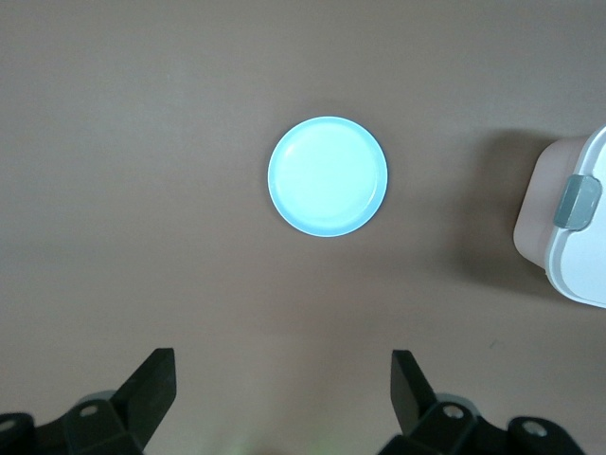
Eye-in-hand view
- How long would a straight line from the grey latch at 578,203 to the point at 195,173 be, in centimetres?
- 53 cm or so.
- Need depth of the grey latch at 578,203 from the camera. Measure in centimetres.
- The grey latch at 578,203 sits about 43 cm away.
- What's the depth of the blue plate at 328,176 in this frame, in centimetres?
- Depth: 58 cm.
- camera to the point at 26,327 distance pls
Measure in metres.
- Approximately 0.65 m.
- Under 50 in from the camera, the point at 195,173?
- Yes
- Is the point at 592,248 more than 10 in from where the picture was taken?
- Yes
